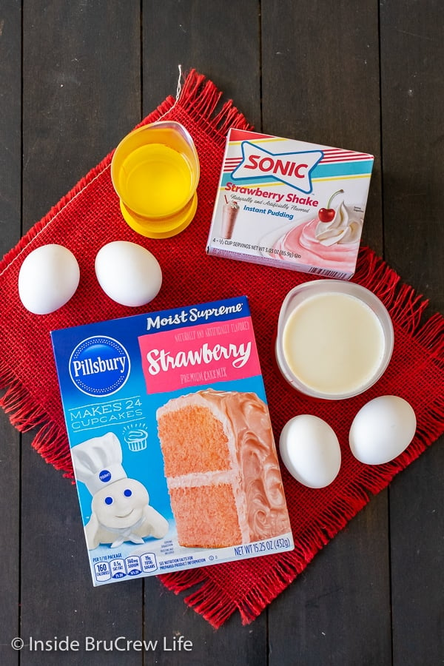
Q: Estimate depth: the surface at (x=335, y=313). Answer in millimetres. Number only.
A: 726
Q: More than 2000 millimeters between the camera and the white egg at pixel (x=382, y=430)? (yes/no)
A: No.
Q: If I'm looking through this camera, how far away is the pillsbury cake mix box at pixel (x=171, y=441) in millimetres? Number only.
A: 721
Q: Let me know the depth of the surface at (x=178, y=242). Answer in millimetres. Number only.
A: 760
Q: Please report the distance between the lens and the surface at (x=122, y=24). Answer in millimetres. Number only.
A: 785
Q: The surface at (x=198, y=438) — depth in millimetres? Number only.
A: 723
